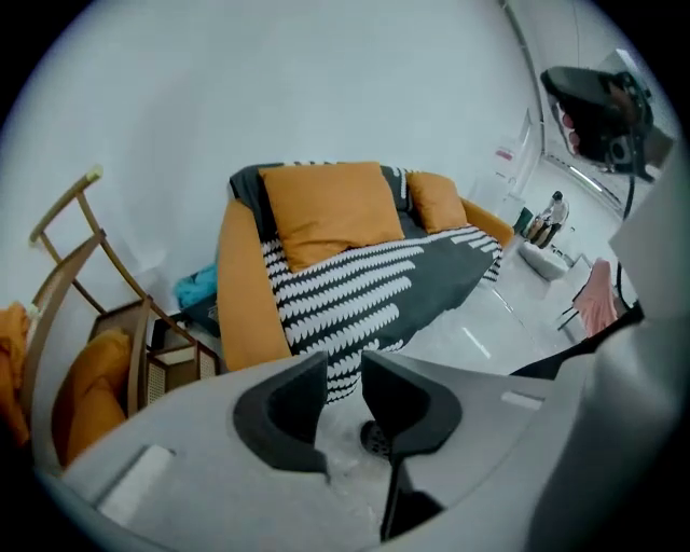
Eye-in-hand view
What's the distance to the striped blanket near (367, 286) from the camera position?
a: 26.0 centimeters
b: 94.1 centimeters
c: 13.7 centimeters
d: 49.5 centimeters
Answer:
d: 49.5 centimeters
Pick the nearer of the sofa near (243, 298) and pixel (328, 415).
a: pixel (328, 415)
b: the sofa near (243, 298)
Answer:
b: the sofa near (243, 298)
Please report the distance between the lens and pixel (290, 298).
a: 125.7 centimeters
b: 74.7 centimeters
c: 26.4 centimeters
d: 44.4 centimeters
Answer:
d: 44.4 centimeters
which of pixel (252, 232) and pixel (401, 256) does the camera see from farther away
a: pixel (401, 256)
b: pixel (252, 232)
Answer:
a: pixel (401, 256)
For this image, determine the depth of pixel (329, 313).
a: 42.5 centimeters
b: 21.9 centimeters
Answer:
a: 42.5 centimeters
